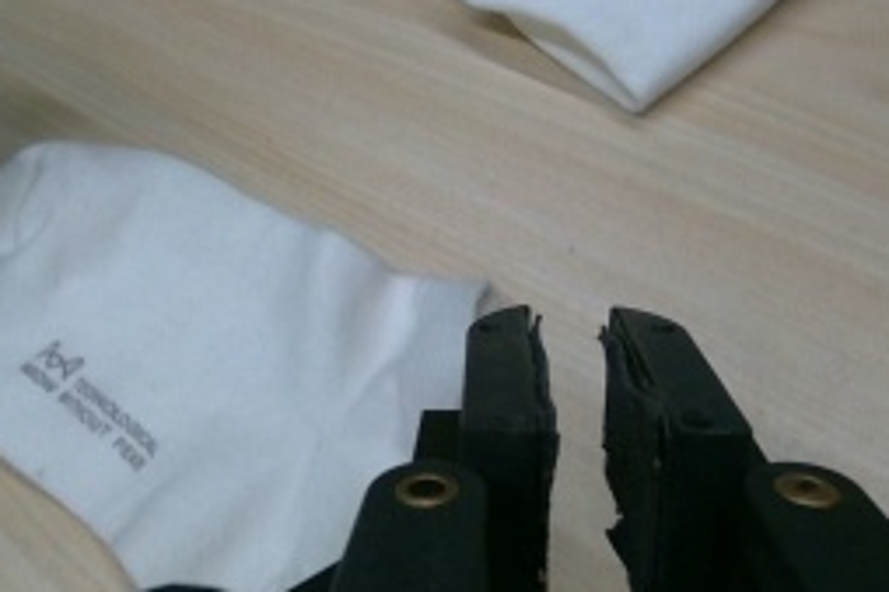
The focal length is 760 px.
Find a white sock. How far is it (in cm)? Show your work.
Position in the image: (180, 352)
Opposite edges: (90, 523), (228, 186)
Size in the image = sqrt((228 - 90)**2 + (523 - 186)**2) = 364 px
Physical size ~ 8.6 cm
Distance from the camera = focal length * physical size / size in the image = 760 * 8.6 / 364 = 18.0 cm
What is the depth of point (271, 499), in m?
0.152
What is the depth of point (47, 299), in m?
0.187
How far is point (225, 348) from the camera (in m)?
0.173
